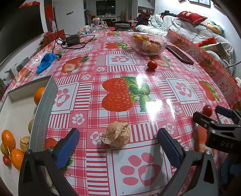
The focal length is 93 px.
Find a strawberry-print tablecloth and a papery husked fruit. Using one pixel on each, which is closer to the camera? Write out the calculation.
Strawberry-print tablecloth: pixel (120, 93), depth ~ 15.0 cm
Papery husked fruit: pixel (116, 133), depth ~ 8.3 cm
Depths: 8.3 < 15.0
Closer to the camera: papery husked fruit
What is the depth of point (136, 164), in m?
0.086
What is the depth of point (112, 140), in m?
0.087
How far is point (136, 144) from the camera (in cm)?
10.2
